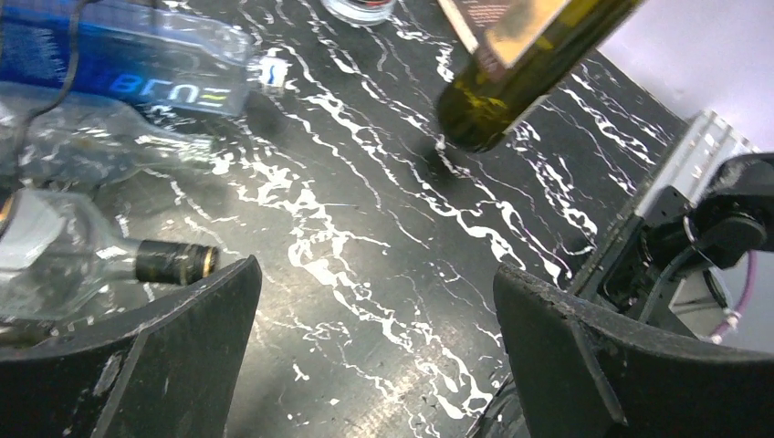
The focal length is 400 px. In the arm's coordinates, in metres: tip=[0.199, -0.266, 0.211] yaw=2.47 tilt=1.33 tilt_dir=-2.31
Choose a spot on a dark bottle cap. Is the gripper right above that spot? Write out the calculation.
Dark bottle cap: pixel (172, 264)
Where the gripper would land: (313, 343)
Gap right in the image ≈ -0.102 m
Gap up in the image ≈ 0.037 m
Image right, in the arm's axes = (cos(yaw), sin(yaw)) = (cos(2.47), sin(2.47)) = (-0.783, 0.622)
Image up, in the arm's axes = (-sin(yaw), cos(yaw)) = (-0.622, -0.783)
Move = gap right × image right + gap up × image up = -0.102 × (-0.783, 0.622) + 0.037 × (-0.622, -0.783) = (0.057, -0.092) m
Goal = tip + move = (0.199, -0.266) + (0.057, -0.092) = (0.256, -0.358) m
Length of the move = √(0.057² + (-0.092)²) = 0.108 m
Lined up (within 0.02 m)? 0.108 ≥ 0.02, so no
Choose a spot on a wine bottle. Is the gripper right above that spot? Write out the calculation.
Wine bottle: pixel (95, 143)
Where the gripper would land: (313, 343)
Gap right in the image ≈ -0.174 m
Gap up in the image ≈ 0.125 m
Image right, in the arm's axes = (cos(yaw), sin(yaw)) = (cos(2.47), sin(2.47)) = (-0.783, 0.622)
Image up, in the arm's axes = (-sin(yaw), cos(yaw)) = (-0.622, -0.783)
Move = gap right × image right + gap up × image up = -0.174 × (-0.783, 0.622) + 0.125 × (-0.622, -0.783) = (0.058, -0.206) m
Goal = tip + move = (0.199, -0.266) + (0.058, -0.206) = (0.257, -0.472) m
Length of the move = √(0.058² + (-0.206)²) = 0.214 m
Lined up (within 0.02 m)? 0.214 ≥ 0.02, so no
